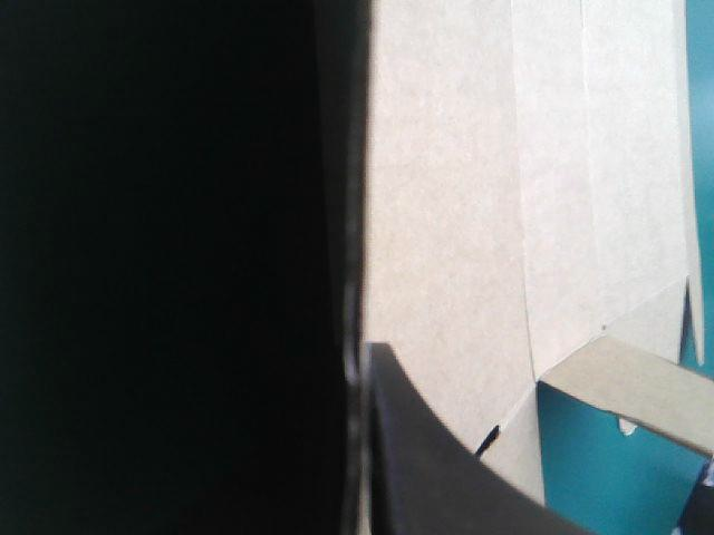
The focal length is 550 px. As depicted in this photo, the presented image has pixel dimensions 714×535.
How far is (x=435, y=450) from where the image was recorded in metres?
0.08

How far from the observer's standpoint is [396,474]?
2.78 inches

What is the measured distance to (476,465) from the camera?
0.239ft

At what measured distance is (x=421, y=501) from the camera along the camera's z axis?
6.4cm

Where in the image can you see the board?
(480, 223)
